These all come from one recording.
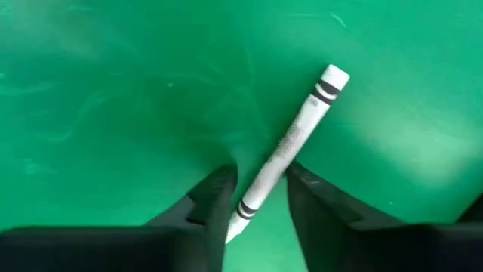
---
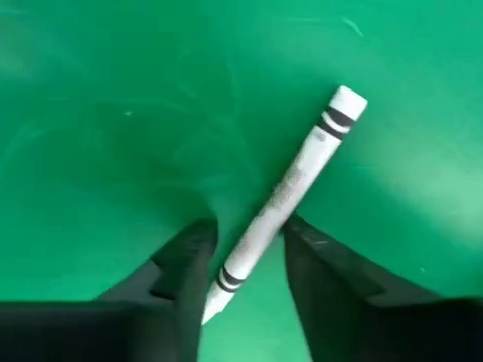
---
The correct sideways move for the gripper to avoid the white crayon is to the left.
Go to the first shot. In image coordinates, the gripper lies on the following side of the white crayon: left.
